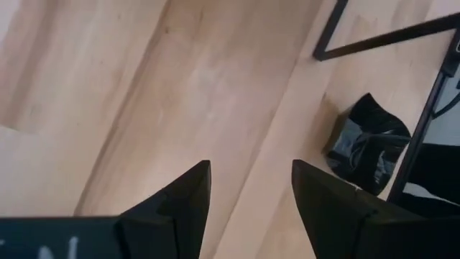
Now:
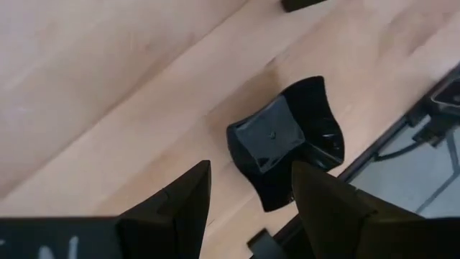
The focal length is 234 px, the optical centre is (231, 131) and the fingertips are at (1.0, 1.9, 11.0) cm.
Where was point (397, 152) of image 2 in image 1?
[450, 104]
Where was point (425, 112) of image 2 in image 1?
[456, 62]
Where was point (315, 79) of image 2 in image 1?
[364, 98]
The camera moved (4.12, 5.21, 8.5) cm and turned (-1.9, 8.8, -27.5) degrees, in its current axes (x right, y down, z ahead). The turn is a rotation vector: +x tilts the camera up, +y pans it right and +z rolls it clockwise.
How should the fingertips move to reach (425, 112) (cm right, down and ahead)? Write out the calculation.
Match in image 1: (456, 62)
Lens distortion: small
With the camera's turn undone = (456, 62) rotated by (1.9, -8.8, 27.5) degrees = (403, 154)
Shift in y = 154 - 112 = 42 px
Pixels from centre = 154 - 131 = 23 px
Depth = (focal length * move down - pixels from centre * move ahead) / shift = (234 * 5.21 - 23 * 8.5) / 42 = (1219.14 - 195.5) / 42 = 1023.64 / 42 = 24.4 cm
Right of the camera ~ 20.5 cm
Down from the camera ~ -2.0 cm
From the fingertips = (right, down, depth) - fingertips = (20.5, -2.0, 24.4) - (1.0, 1.9, 11.0) = (19.5, -3.9, 13.4) cm
Would closing now pinch that exact spot? no
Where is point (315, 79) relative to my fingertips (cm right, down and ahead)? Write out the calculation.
Match in image 1: (364, 98)
Lens distortion: small
With the camera's turn undone = (364, 98) rotated by (1.9, -8.8, 27.5) degrees = (323, 146)
Shift in y = 146 - 79 = 67 px
Pixels from centre = 146 - 131 = 15 px
Depth = (focal length * move down - pixels from centre * move ahead) / shift = (234 * 5.21 - 15 * 8.5) / 67 = (1219.14 - 127.5) / 67 = 1091.64 / 67 = 16.3 cm
Right of the camera = (x - centre x) * depth / focal length = (315 - 231) * 16.3 / 234 = 5.9 cm
Down from the camera = (y - centre y) * depth / focal length = (79 - 131) * 16.3 / 234 = -3.6 cm
From the fingertips = (right, down, depth) - fingertips = (5.9, -3.6, 16.3) - (1.0, 1.9, 11.0) = (4.9, -5.5, 5.3) cm
Would closing now pinch that exact spot? no
